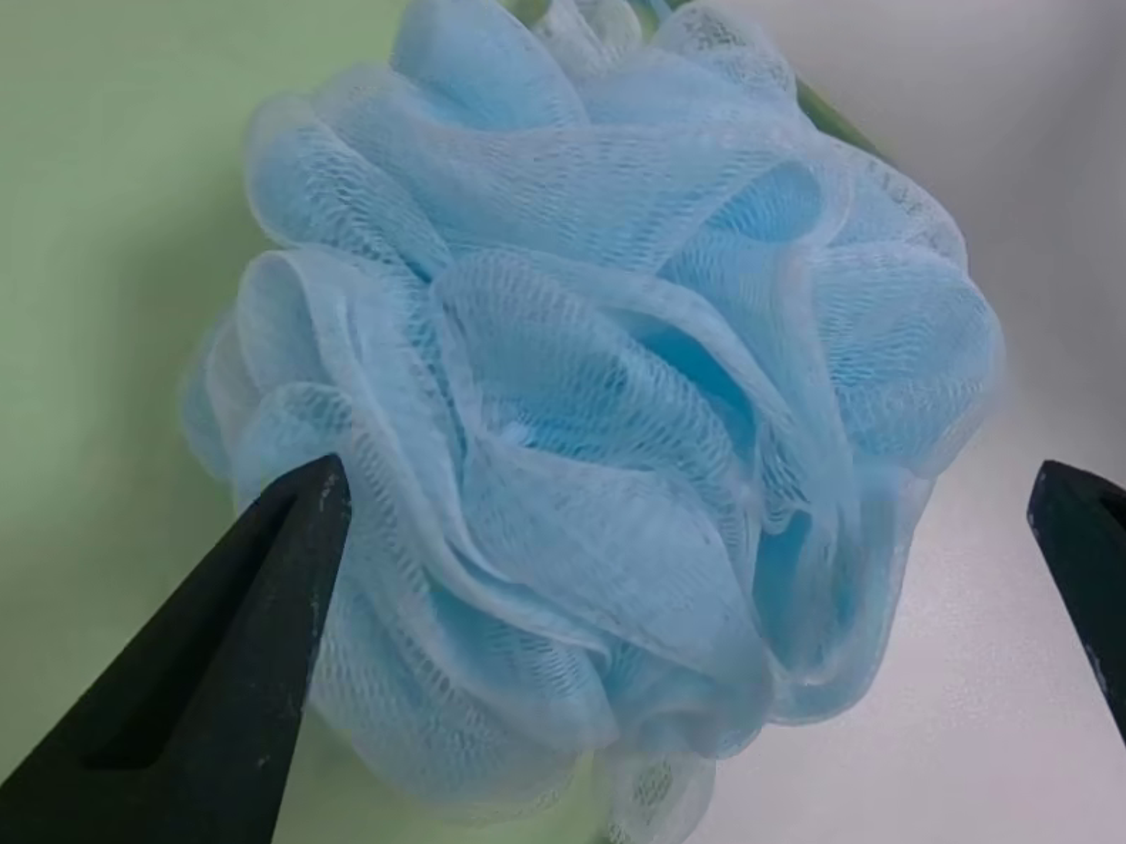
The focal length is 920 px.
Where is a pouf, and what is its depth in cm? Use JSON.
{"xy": [598, 427], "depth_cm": 12.2}
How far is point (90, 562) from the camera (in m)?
0.199
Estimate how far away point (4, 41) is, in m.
0.192
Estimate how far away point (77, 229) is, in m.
0.197
